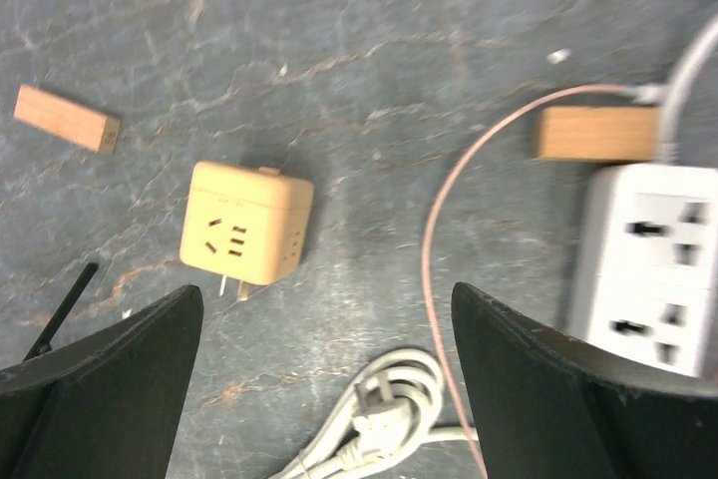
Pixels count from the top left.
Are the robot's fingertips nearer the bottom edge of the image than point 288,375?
No.
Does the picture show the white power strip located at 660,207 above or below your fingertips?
Above.
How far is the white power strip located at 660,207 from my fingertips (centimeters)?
Approx. 17.0 centimeters.
